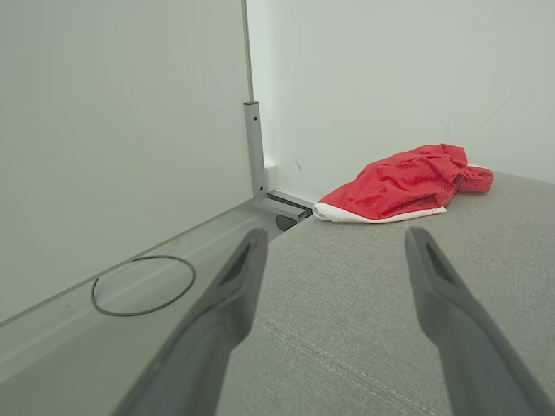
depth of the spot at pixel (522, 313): 26.0 centimetres.
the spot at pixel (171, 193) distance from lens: 92.4 centimetres.
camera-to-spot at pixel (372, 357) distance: 26.4 centimetres.
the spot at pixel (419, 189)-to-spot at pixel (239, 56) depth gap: 55.5 centimetres.
